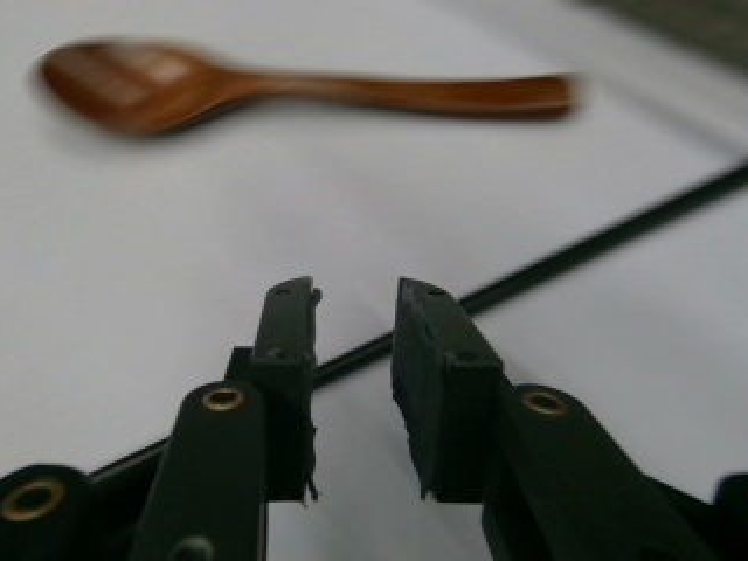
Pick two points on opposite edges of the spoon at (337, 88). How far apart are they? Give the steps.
Actual size: about 17.1 cm
Endpoints: (52, 88), (569, 88)
Apparent size = 569 - 52 = 517 px
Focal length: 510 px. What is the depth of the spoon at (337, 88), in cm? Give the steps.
Distance from the camera = focal length * actual size / apparent size = 510 * 17.1 / 517 = 16.9 cm
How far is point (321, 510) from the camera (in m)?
0.12
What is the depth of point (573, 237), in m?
0.14
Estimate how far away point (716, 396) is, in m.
0.12
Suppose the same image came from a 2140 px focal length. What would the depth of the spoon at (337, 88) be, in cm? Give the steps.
Distance from the camera = focal length * actual size / apparent size = 2140 * 17.1 / 517 = 70.8 cm
